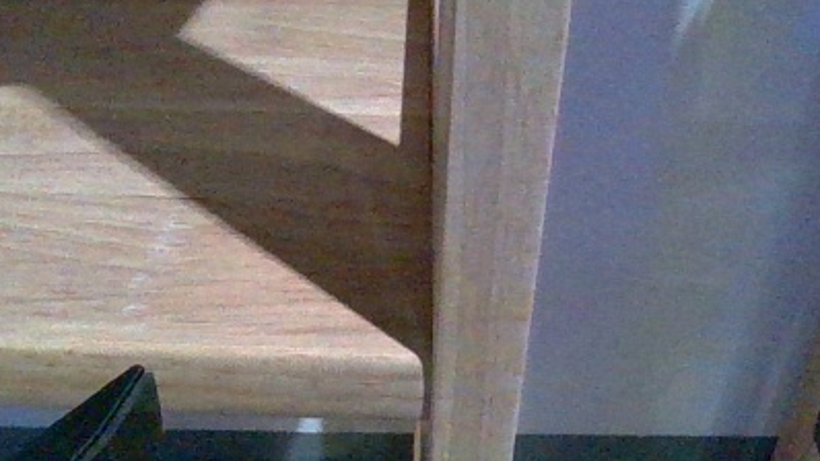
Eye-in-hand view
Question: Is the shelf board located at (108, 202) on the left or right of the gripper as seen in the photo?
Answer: left

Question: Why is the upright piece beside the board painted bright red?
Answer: It isn't red; it is a pale wood colour.

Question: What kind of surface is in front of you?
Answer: It is a light wooden board with a rounded front edge, next to an upright wooden post or panel.

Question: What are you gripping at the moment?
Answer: Nothing that can be seen.

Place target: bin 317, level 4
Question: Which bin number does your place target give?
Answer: Bin 317

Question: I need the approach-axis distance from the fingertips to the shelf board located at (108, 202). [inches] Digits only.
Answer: 4.9

